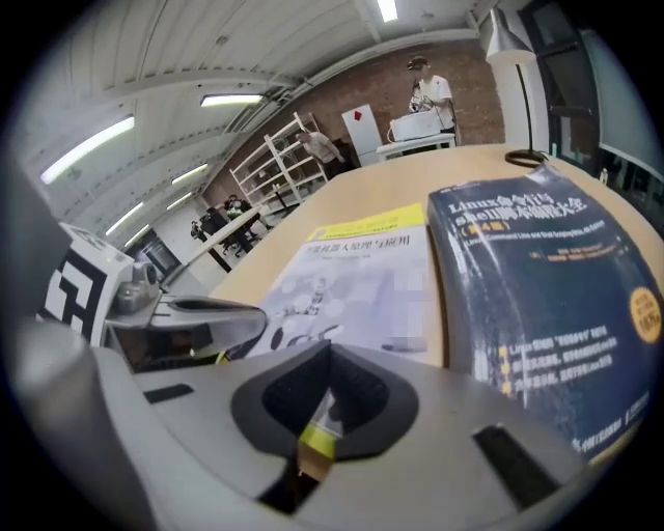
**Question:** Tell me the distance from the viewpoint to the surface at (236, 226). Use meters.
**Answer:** 1.21 meters

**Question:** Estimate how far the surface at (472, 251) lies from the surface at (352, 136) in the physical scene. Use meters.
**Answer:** 3.29 meters

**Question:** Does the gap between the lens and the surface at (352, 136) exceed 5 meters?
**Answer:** No

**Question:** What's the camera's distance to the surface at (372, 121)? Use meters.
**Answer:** 2.09 meters

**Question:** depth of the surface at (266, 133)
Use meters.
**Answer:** 3.37 meters

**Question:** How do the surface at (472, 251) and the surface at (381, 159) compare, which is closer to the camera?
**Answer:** The surface at (472, 251)

